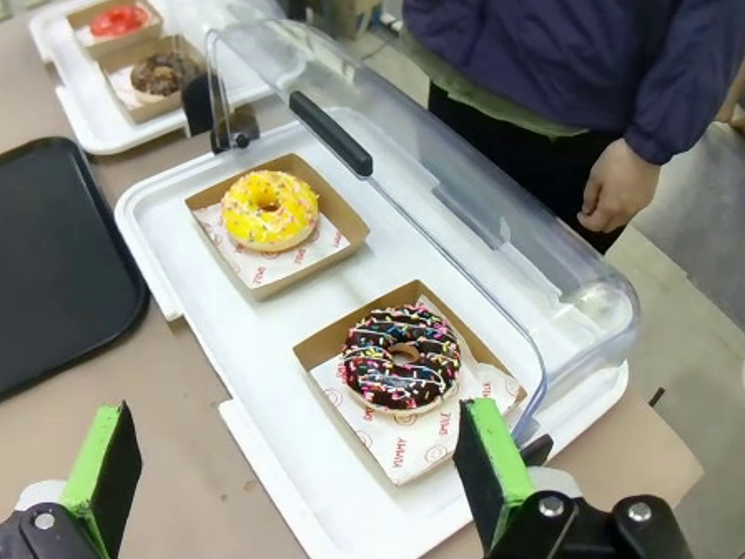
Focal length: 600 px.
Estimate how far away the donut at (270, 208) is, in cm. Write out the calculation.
Real size ≈ 9.3 cm
Edges: (222, 212), (318, 212)
Size in the image = 318 - 222 = 96 px
Depth = focal length * real size / size in the image = 600 * 9.3 / 96 = 58.1 cm
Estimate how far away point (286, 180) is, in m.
0.596
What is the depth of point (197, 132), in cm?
71.4
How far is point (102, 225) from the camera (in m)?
0.613
